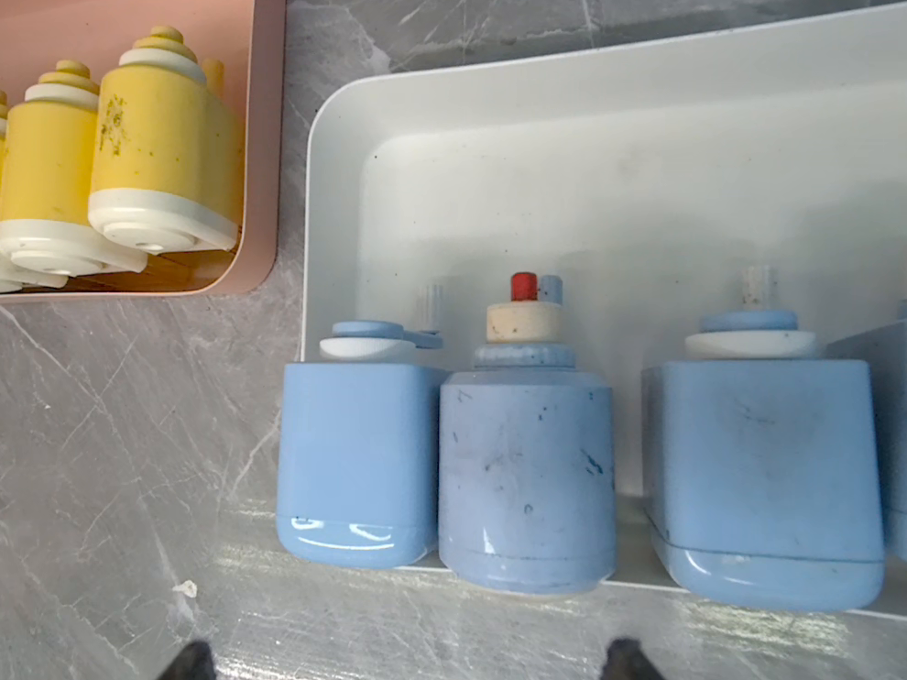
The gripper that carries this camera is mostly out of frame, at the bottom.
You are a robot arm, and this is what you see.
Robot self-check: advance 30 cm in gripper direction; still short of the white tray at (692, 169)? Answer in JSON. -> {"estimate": false}
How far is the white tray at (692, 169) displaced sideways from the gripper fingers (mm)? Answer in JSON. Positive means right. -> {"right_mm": 115}
